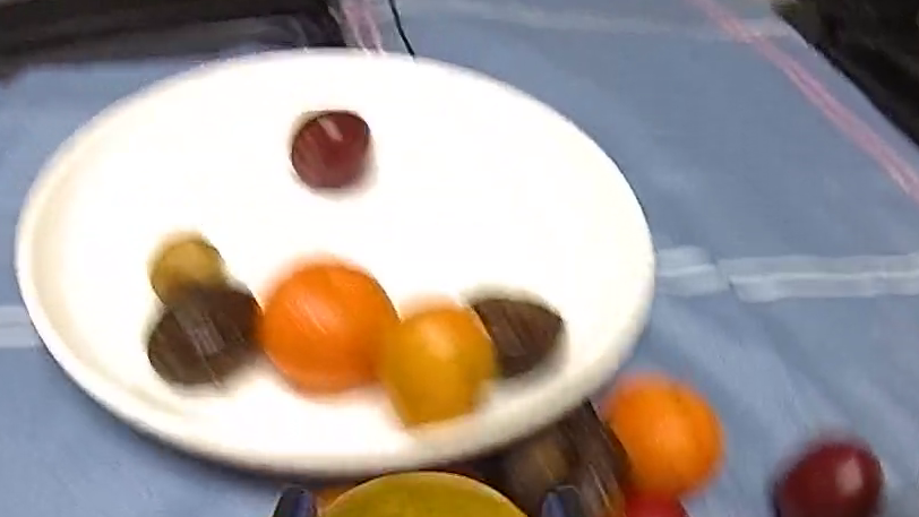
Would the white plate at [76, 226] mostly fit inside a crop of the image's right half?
no
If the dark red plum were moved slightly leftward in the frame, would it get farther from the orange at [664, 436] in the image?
yes
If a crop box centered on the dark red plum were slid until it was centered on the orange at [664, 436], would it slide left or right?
right
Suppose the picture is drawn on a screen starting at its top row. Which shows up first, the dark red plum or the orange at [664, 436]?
the dark red plum
